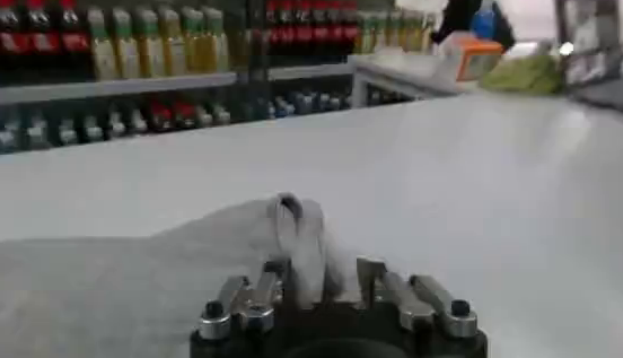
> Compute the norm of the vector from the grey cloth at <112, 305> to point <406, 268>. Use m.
0.216 metres
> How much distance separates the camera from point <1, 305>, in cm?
23.0 centimetres
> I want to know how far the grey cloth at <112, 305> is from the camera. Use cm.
23.5 centimetres
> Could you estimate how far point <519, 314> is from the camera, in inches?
10.4 inches
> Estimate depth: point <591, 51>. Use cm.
93.8 centimetres
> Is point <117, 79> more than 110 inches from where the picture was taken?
no
